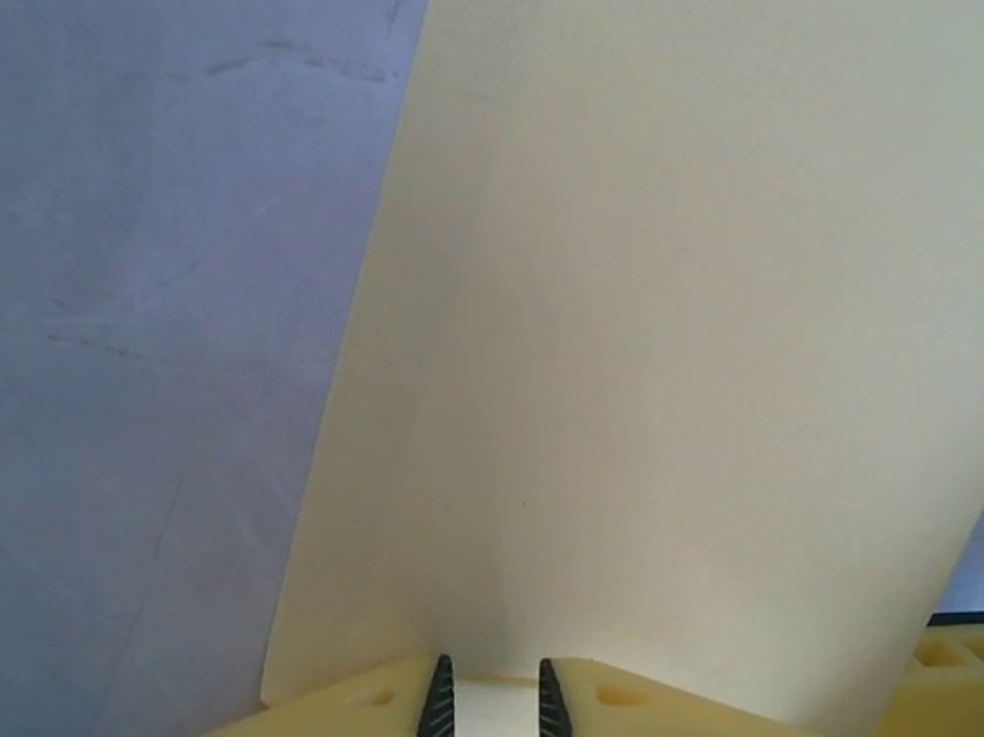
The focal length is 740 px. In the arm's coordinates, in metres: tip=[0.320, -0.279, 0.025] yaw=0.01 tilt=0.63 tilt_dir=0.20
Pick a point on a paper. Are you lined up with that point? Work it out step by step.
Paper: pixel (736, 244)
Spot straight below the gripper: (475, 676)
Offset right in the picture ~ 0.041 m
Offset up in the picture ~ 0.053 m
Picture right, in the arm's axes = (cos(yaw), sin(yaw)) = (cos(0.01), sin(0.01)) = (1.000, 0.010)
Picture up, in the arm's axes = (-sin(yaw), cos(yaw)) = (-0.010, 1.000)
Move = offset right * picture right + offset up * picture up = 0.041 * (1.000, 0.010) + 0.053 * (-0.010, 1.000) = (0.040, 0.053) m
Target = tip + move = (0.320, -0.279) + (0.040, 0.053) = (0.360, -0.226) m
Distance to move = sqrt(0.040**2 + 0.053**2) = 0.066 m
Lined up (within 0.02 m)? 0.066 >= 0.02, so no
